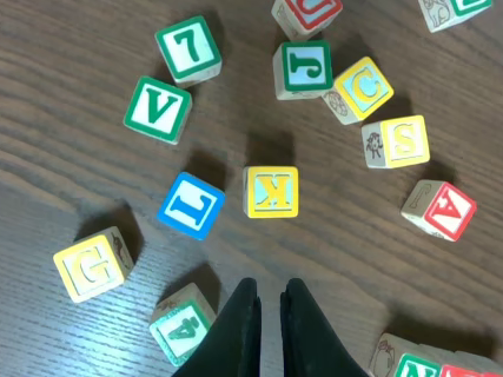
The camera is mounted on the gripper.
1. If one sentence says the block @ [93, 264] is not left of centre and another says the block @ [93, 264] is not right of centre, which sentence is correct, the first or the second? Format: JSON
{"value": "the second"}
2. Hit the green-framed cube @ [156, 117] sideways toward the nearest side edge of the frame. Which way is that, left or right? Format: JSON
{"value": "left"}
